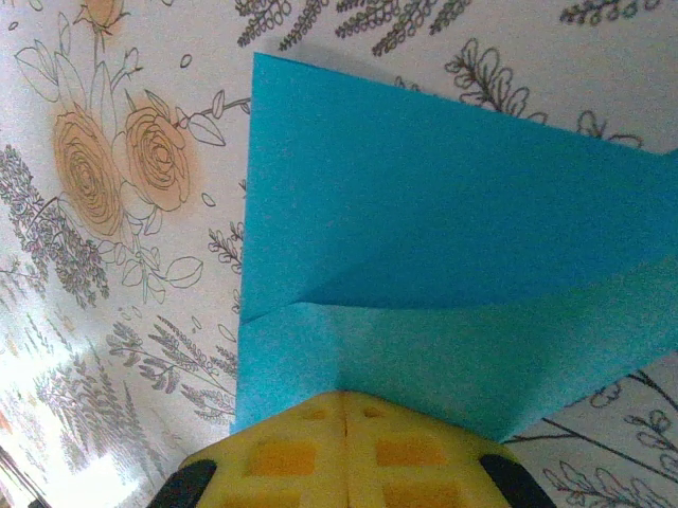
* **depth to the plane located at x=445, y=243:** 0.064 meters
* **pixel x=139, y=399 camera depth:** 0.166 meters
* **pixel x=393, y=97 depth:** 0.062 meters
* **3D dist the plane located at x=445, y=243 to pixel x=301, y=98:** 0.035 meters
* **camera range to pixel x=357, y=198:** 0.071 meters
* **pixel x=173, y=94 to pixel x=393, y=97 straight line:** 0.056 meters
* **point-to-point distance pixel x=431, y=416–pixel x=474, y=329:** 0.021 meters
